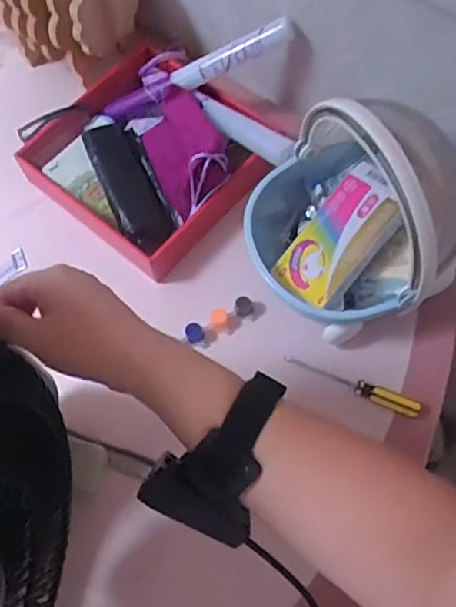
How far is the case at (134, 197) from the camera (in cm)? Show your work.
Opposite edges: (91, 124), (150, 255)
True size across the view ≈ 15.9 cm
Size in pixels = sqrt((150 - 91)^2 + (255 - 124)^2) = 144 px
Focal length ≈ 570 px
Depth = focal length * true size / size in pixels = 570 * 15.9 / 144 = 62.9 cm
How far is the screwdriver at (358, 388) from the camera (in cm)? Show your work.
Opposite edges: (286, 358), (422, 412)
True size across the view ≈ 14.4 cm
Size in pixels = sqrt((422 - 286)^2 + (412 - 358)^2) = 146 px
Depth = focal length * true size / size in pixels = 570 * 14.4 / 146 = 56.2 cm
